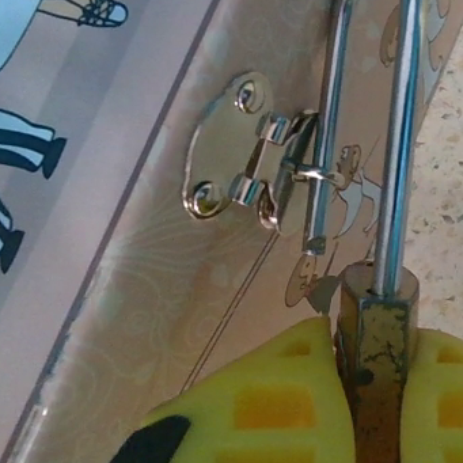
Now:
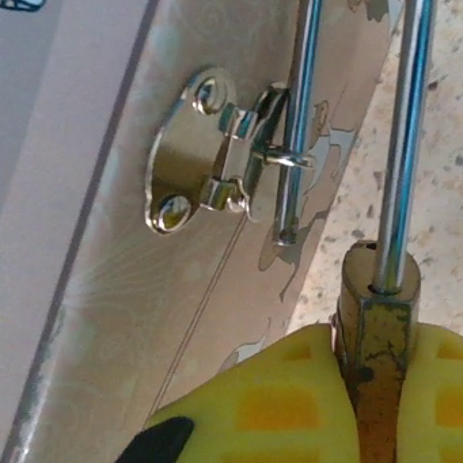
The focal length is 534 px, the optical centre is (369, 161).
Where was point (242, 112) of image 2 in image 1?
moved
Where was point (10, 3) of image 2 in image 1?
moved
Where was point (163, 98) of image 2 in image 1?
moved
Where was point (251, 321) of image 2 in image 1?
hidden
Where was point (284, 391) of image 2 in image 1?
on the gripper
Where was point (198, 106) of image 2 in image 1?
moved
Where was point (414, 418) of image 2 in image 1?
on the gripper
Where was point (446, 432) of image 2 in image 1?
on the gripper
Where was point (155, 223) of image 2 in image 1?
moved
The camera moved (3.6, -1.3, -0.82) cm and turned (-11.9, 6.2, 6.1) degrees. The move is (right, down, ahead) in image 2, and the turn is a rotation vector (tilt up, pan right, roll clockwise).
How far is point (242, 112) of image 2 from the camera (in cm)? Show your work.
Match in image 1: it moved, so can't triangulate
Estimated depth ≈ 8.0 cm
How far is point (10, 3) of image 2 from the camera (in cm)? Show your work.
Match in image 1: it moved, so can't triangulate
Estimated depth ≈ 6.5 cm
